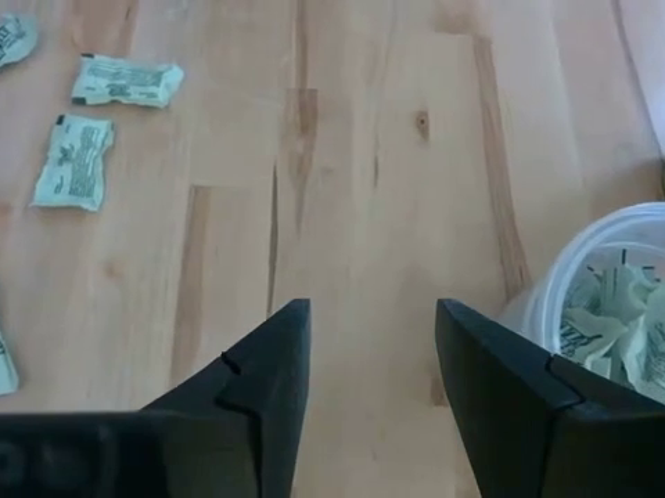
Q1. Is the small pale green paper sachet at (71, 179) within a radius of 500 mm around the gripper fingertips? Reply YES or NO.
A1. YES

